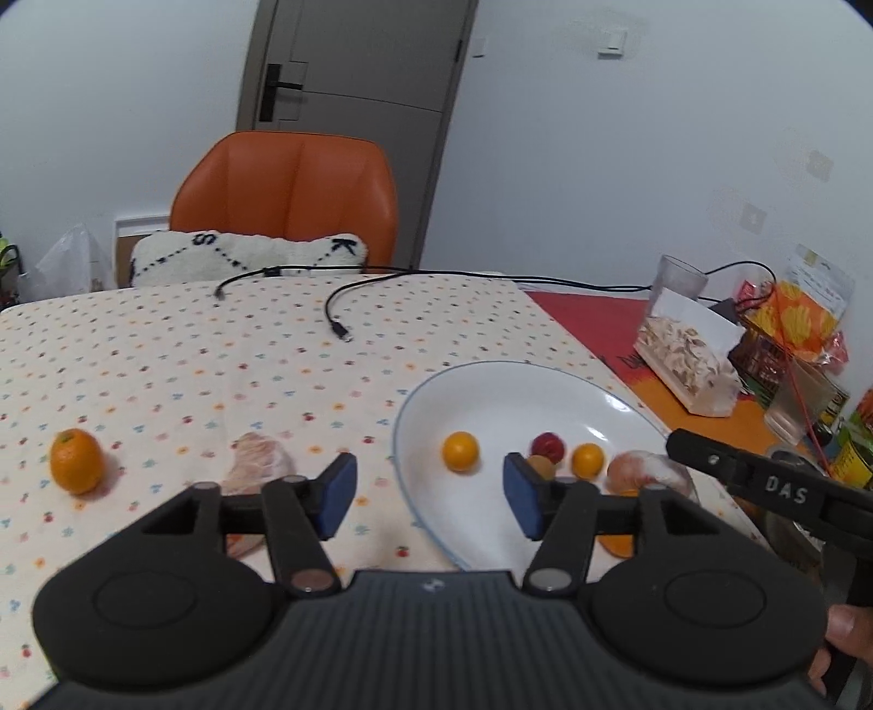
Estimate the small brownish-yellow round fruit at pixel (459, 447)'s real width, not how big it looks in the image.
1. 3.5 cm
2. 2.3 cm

2.

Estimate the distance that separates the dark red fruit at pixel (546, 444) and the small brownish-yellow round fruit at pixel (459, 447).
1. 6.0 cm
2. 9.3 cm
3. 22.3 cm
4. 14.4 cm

1.

